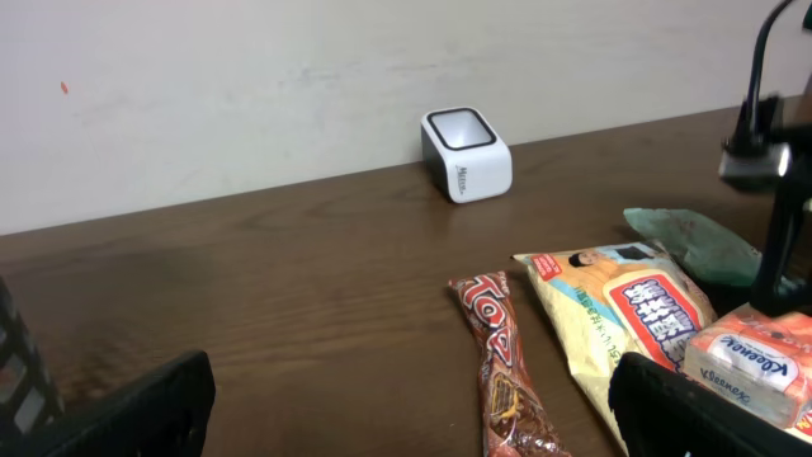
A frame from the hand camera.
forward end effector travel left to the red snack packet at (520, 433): 89 millimeters.
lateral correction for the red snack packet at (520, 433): Right.
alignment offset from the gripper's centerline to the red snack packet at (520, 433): 64 millimeters to the right and 136 millimeters down.
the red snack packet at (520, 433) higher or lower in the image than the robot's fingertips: Lower.
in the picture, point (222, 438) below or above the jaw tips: Below.
